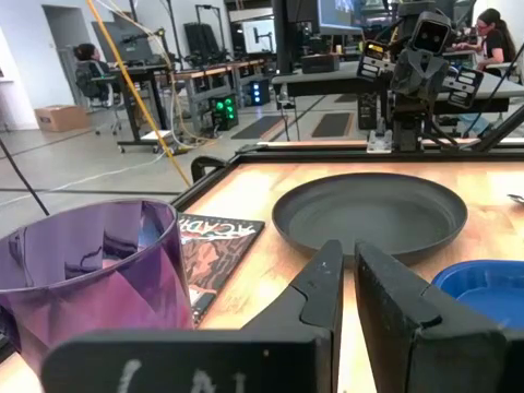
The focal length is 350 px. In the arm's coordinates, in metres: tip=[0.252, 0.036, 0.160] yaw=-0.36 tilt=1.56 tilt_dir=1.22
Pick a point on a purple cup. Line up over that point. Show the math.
Purple cup: at (58, 290)
Where the gripper would land: below the image
Offset right in the image ≈ -0.119 m
Offset up in the image ≈ 0.027 m
Image right, in the arm's axes = (cos(yaw), sin(yaw)) = (cos(-0.36), sin(-0.36)) = (0.936, -0.352)
Image up, in the arm's axes = (-sin(yaw), cos(yaw)) = (0.352, 0.936)
Move = offset right × image right + offset up × image up = -0.119 × (0.936, -0.352) + 0.027 × (0.352, 0.936) = (-0.102, 0.067) m
New position = tip + move = (0.252, 0.036) + (-0.102, 0.067) = (0.150, 0.103) m
Distance to move = √((-0.102)² + 0.067²) = 0.122 m
Lined up before the move (within 0.02 m)? 0.122 ≥ 0.02, so no
